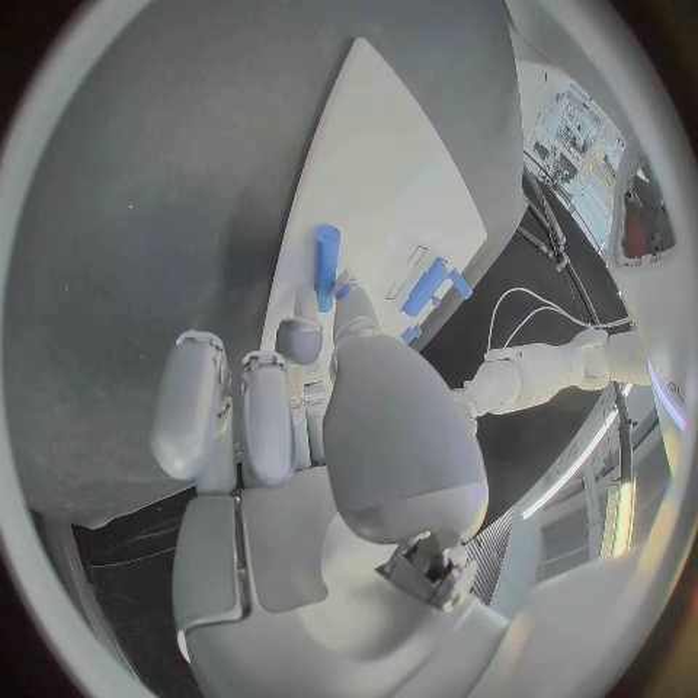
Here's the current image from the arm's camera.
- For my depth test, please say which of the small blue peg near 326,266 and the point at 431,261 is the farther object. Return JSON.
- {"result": "point at 431,261"}
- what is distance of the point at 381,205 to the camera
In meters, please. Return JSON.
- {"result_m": 0.117}
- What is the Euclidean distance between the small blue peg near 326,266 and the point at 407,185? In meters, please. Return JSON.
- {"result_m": 0.076}
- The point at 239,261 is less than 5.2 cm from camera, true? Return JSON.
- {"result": false}
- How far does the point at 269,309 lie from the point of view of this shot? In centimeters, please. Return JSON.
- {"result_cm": 12.6}
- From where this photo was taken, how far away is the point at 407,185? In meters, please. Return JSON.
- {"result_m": 0.115}
